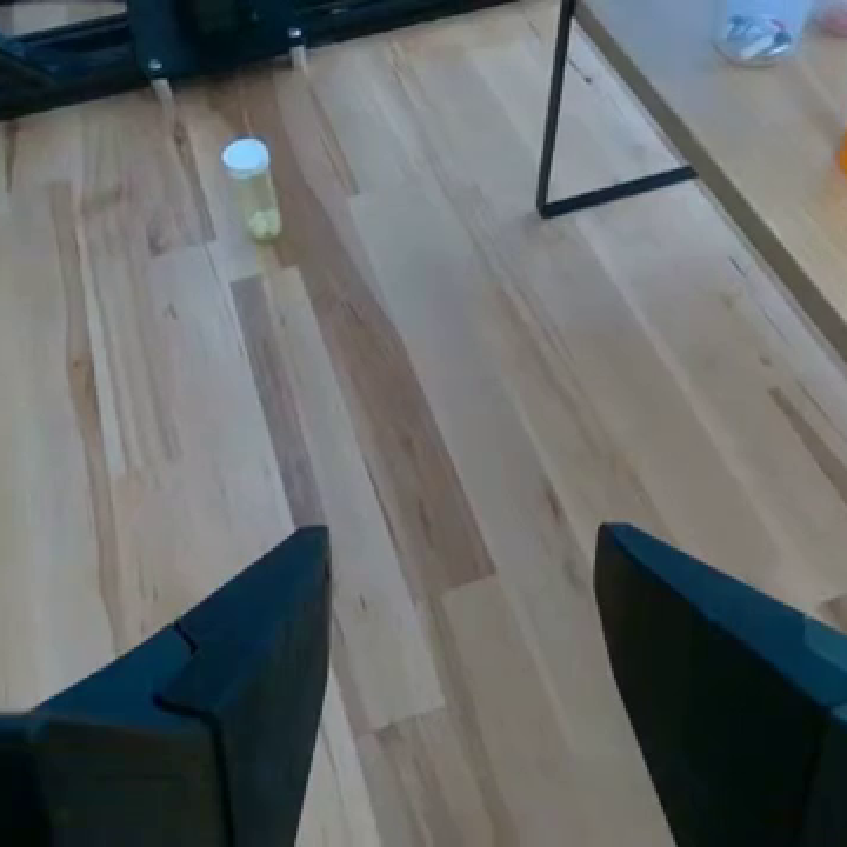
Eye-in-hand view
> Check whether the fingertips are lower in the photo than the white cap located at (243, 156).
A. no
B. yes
B. yes
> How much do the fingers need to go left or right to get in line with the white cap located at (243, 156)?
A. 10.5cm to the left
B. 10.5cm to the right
A. 10.5cm to the left
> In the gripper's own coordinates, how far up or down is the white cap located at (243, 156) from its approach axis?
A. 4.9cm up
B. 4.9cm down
A. 4.9cm up
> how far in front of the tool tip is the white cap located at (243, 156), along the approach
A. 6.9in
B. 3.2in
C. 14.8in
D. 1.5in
C. 14.8in
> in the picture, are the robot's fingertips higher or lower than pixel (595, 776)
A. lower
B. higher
B. higher
